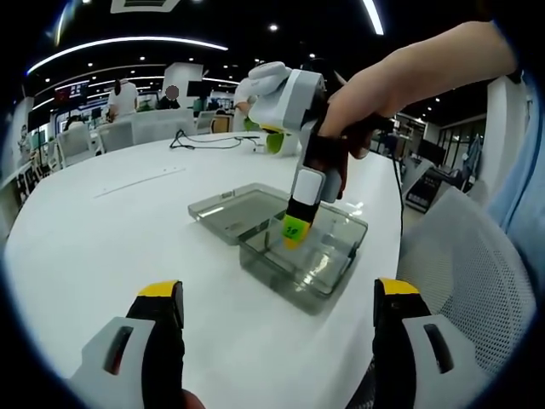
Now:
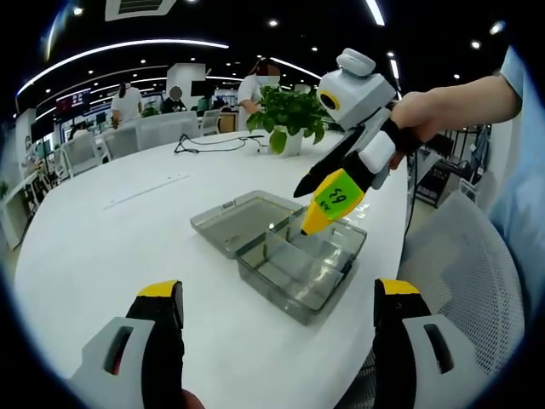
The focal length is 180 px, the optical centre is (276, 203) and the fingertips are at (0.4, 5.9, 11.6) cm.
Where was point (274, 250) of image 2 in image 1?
[276, 240]
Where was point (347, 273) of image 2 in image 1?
[352, 260]
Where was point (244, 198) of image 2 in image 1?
[243, 189]
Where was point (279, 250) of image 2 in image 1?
[281, 239]
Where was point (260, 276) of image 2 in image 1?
[266, 260]
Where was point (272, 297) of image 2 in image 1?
[275, 286]
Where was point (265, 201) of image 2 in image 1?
[264, 193]
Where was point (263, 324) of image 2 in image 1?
[267, 313]
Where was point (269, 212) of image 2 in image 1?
[268, 203]
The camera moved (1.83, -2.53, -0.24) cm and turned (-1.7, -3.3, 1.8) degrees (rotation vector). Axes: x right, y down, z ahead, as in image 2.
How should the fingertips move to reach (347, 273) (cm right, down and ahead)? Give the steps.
Same point in image 1: (352, 260)
Lens distortion: too large to triangulate
Estimated depth ~ 19.1 cm
Right of the camera ~ 8.4 cm
Down from the camera ~ 8.4 cm
Offset = (right, down, depth) - fingertips = (8.4, 8.4, 19.1) - (0.4, 5.9, 11.6) = (8.0, 2.5, 7.5) cm
Between the fingers? no
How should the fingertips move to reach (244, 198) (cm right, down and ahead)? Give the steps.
Same point in image 1: (243, 189)
Lens distortion: small
Corrected for the turn = (243, 189) rotated by (1.7, 3.3, -1.8) degrees = (253, 185)
Shift in y = 185 - 198 = -13 px
Pixels from centre = 185 - 203 = -18 px
Depth = (focal length * move down - pixels from centre * move ahead) / shift = (180 * (-2.53) - (-18) * (-0.24)) / (-13) = (-455.4 - 4.32) / (-13) = -459.72 / (-13) = 35.4 cm
Right of the camera = (x - centre x) * depth / focal length = (244 - 276) * 35.4 / 180 = -6.3 cm
Down from the camera = (y - centre y) * depth / focal length = (198 - 203) * 35.4 / 180 = -1.0 cm
Offset = (right, down, depth) - fingertips = (-6.3, -1.0, 35.4) - (0.4, 5.9, 11.6) = (-6.7, -6.9, 23.8) cm
Between the fingers? no
